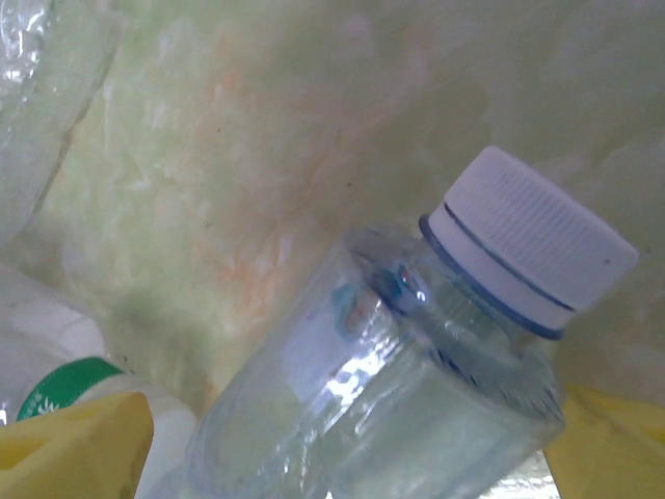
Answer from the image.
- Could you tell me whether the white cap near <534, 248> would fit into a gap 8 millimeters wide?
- no
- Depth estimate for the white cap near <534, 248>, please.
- 0.059 meters
